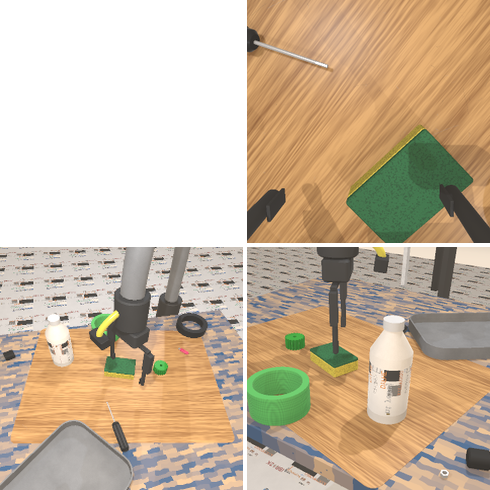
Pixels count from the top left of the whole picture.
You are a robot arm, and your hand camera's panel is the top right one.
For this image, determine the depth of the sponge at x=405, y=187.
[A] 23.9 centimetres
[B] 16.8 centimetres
B
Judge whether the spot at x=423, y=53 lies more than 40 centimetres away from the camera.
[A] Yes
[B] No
B
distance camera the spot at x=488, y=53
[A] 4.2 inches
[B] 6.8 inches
B
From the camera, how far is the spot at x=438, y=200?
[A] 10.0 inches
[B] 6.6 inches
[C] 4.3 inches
B
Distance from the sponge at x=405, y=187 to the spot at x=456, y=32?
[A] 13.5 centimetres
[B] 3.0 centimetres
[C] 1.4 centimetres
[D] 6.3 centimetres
A
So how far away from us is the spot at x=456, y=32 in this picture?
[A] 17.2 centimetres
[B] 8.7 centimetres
A
